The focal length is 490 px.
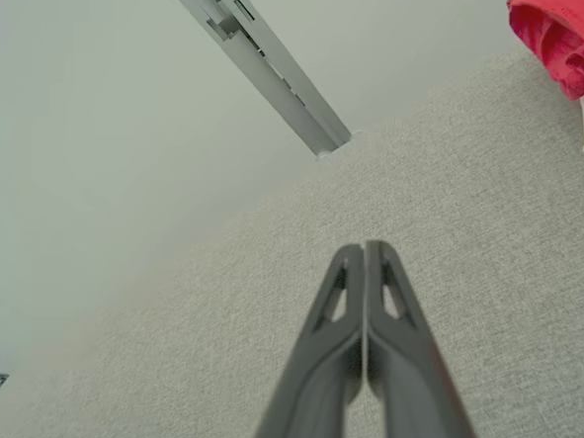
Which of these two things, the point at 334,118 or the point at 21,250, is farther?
the point at 21,250

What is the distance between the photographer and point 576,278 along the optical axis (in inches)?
7.88

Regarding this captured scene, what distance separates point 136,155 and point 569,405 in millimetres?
801

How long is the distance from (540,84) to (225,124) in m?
0.57

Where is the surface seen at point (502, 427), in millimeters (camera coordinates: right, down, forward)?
(82, 82, 183)

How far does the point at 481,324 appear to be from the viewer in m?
0.22

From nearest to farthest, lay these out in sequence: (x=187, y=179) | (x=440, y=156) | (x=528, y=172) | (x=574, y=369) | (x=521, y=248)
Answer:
(x=574, y=369) < (x=521, y=248) < (x=528, y=172) < (x=440, y=156) < (x=187, y=179)

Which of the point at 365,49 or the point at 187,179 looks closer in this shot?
the point at 365,49

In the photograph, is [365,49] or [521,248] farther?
[365,49]

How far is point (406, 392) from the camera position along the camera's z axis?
6.9cm

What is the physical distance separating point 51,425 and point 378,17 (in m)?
0.61

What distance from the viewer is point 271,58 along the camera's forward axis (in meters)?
0.73

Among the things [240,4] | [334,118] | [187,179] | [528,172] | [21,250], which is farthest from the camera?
[21,250]

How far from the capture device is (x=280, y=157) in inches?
32.97

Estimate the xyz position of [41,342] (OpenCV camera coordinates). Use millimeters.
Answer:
(-573, 286, 1182)

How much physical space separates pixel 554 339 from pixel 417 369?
0.15 metres

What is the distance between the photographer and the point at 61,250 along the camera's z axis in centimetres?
101.1

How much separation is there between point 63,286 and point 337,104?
2.325 ft

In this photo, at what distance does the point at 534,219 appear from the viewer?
0.24 m

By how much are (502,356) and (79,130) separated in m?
0.80

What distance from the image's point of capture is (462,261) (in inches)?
9.80

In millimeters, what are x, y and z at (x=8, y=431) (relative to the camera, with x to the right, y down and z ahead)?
(-291, 219, 527)

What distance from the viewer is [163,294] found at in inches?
19.41
